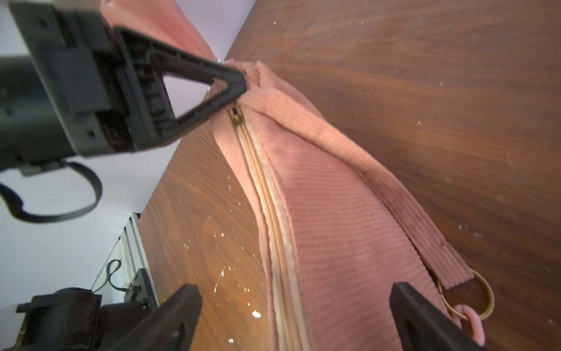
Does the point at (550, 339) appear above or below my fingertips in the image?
Below

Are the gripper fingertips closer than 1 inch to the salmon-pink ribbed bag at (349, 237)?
No

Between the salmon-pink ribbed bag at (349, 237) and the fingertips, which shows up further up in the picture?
The salmon-pink ribbed bag at (349, 237)

